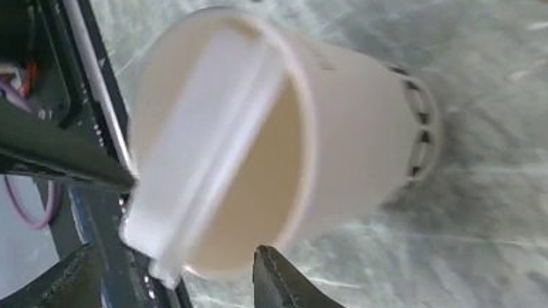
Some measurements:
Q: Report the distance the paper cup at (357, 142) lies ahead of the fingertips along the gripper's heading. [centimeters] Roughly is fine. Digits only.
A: 4
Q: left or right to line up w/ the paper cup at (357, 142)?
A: right
